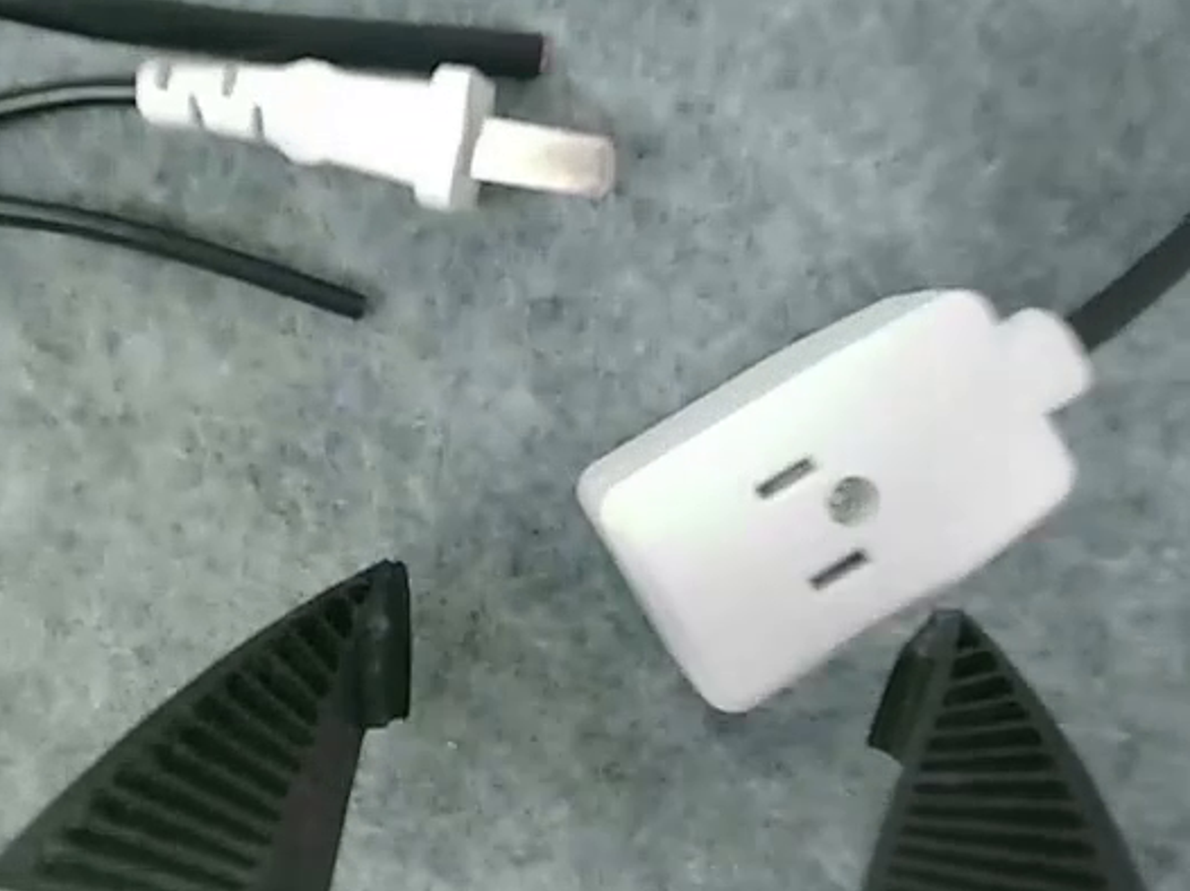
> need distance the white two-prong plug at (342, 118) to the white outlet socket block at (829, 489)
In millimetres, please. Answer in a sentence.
The Euclidean distance from the white two-prong plug at (342, 118) to the white outlet socket block at (829, 489) measures 65mm.
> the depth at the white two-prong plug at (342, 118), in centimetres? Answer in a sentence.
Measured from the camera, the white two-prong plug at (342, 118) is 10.6cm away.
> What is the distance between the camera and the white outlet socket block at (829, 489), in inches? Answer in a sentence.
From the lens, the white outlet socket block at (829, 489) is about 4.3in away.
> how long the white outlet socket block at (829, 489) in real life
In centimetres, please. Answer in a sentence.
The object referred to as the white outlet socket block at (829, 489) is roughly 5.7cm long.
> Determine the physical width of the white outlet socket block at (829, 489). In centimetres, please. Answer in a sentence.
The white outlet socket block at (829, 489) is roughly 3.1cm across.
